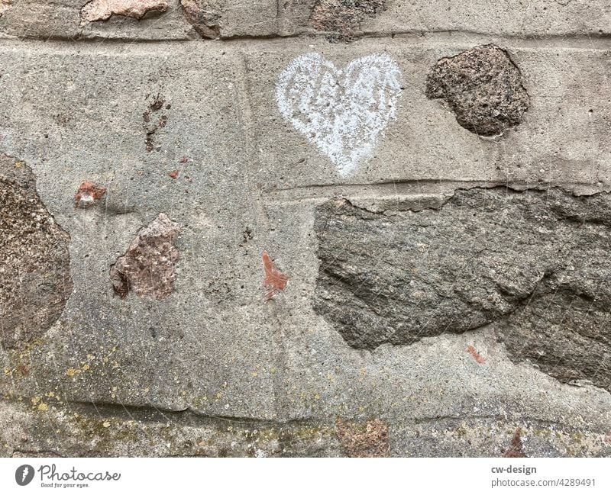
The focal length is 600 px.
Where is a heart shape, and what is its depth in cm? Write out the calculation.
Location: (340, 104)
Opposite edges: (276, 93), (393, 113)
Apparent span = sqrt((393 - 276)^2 + (113 - 93)^2) = 119 px
Real span ≈ 13.9 cm
Distance = focal length * real span / apparent span = 600 * 13.9 / 119 = 70.1 cm
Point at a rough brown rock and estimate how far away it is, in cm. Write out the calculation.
Location: (480, 89)
Opposite edges: (435, 64), (523, 113)
Apparent span = sqrt((523 - 435)^2 + (113 - 64)^2) = 101 px
Real span ≈ 11.6 cm
Distance = focal length * real span / apparent span = 600 * 11.6 / 101 = 68.9 cm
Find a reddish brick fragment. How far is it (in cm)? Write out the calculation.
Location: (148, 261)
Opposite edges: (121, 297), (171, 220)
Apparent span = sqrt((171 - 121)^2 + (297 - 220)^2) = 92 px
Real span ≈ 10.5 cm
Distance = focal length * real span / apparent span = 600 * 10.5 / 92 = 68.5 cm
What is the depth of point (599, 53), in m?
0.701
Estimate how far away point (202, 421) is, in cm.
68.7
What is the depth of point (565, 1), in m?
0.700
